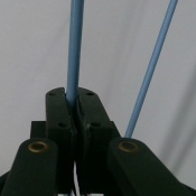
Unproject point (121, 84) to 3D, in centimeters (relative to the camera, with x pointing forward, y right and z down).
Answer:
(23.0, 2.0, -1.2)

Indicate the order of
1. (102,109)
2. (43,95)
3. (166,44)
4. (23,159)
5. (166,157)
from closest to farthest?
(23,159), (102,109), (166,157), (166,44), (43,95)

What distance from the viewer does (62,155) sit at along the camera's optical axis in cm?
8.0

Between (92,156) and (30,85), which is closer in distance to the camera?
(92,156)

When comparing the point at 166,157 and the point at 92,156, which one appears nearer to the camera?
the point at 92,156

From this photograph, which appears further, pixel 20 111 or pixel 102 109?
pixel 20 111

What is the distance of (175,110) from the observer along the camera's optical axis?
0.685ft

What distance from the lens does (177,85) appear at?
213 millimetres

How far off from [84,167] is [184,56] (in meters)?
0.163

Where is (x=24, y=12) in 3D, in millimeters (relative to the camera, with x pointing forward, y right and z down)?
(302, -96, -111)

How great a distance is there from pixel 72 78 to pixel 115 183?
1.67 inches

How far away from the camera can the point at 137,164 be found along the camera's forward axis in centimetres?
6.8

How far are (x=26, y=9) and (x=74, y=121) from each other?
0.257m

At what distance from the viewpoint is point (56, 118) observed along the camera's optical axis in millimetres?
84

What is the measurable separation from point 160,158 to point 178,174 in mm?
16

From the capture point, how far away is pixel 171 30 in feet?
0.742

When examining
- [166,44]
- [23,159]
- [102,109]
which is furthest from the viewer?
[166,44]

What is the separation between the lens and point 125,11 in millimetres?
247

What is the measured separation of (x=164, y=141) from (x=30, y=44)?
182 mm

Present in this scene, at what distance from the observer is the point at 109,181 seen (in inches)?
3.13

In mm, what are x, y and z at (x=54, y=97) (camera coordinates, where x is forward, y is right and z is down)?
(102, -19, 0)

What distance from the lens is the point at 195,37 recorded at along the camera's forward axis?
0.713ft
